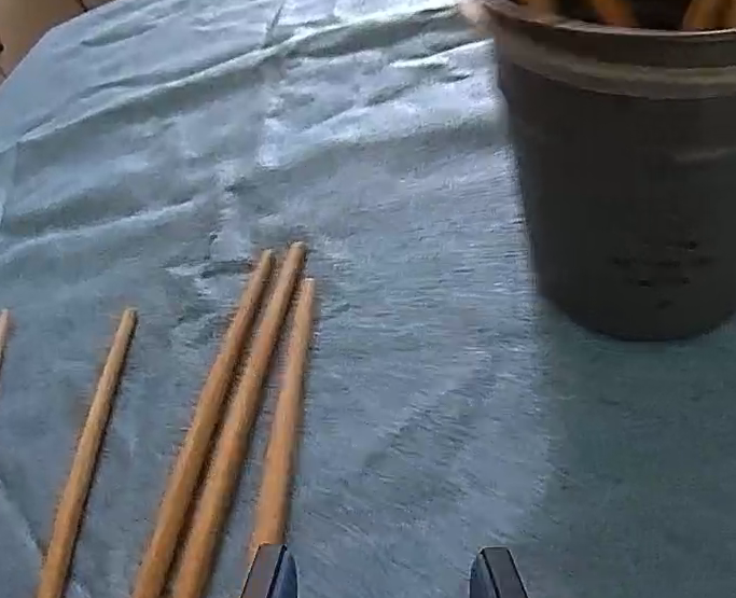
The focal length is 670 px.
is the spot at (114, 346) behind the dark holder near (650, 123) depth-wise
Yep.
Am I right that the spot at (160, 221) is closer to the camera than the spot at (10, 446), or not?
Nope.
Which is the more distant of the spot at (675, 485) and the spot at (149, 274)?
The spot at (149, 274).
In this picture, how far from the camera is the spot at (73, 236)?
29.6 centimetres.
